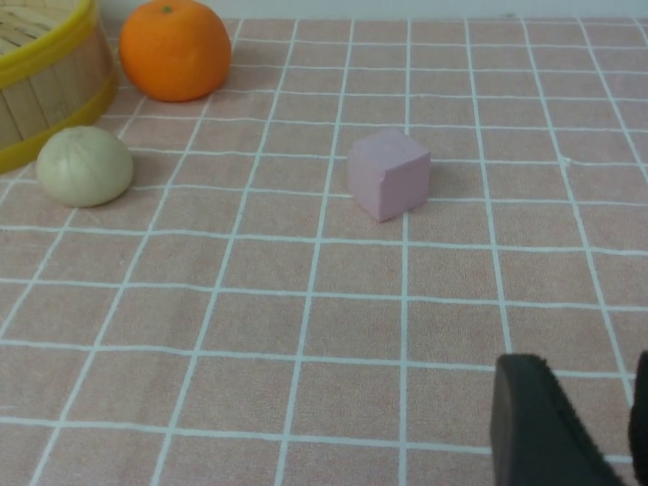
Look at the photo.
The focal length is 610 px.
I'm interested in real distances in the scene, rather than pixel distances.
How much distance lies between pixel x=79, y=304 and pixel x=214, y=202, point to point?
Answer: Roughly 95 millimeters in a straight line.
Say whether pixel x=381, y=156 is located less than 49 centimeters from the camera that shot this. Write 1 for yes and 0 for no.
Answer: 1
